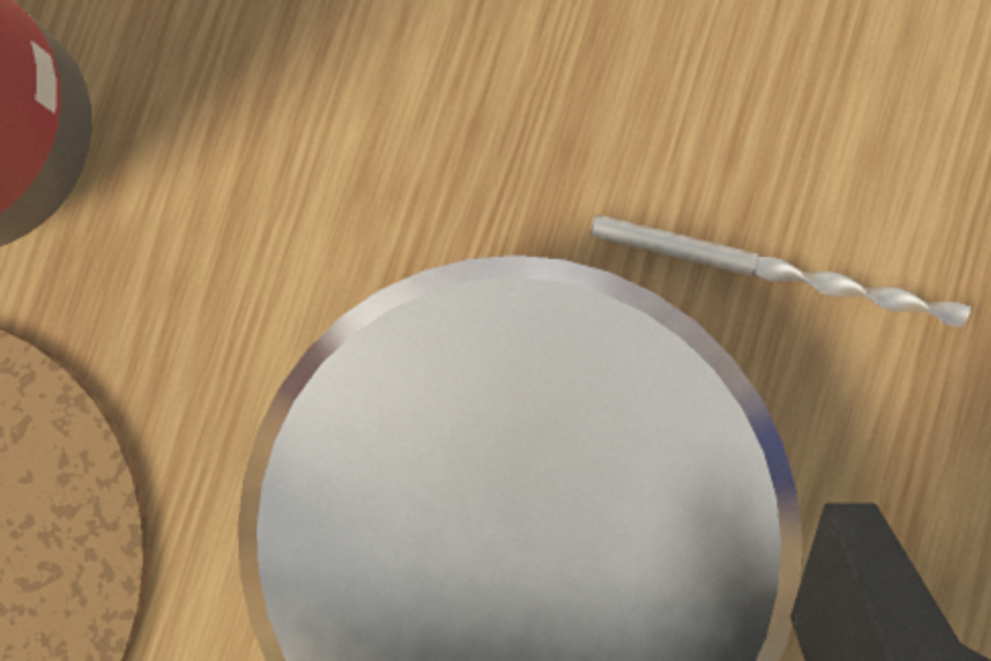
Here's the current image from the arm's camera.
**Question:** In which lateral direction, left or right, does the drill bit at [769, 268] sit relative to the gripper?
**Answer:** Measured against the claw, the drill bit at [769, 268] lies right.

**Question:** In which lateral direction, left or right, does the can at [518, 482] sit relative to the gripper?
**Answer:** Measured against the claw, the can at [518, 482] lies right.

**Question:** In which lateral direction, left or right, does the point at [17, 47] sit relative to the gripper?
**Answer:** Measured against the claw, the point at [17, 47] lies left.

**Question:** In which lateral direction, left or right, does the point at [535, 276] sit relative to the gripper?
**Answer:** Measured against the claw, the point at [535, 276] lies right.

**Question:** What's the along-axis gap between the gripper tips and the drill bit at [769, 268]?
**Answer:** To be level with the drill bit at [769, 268], the gripper must still advance 7.7 cm.

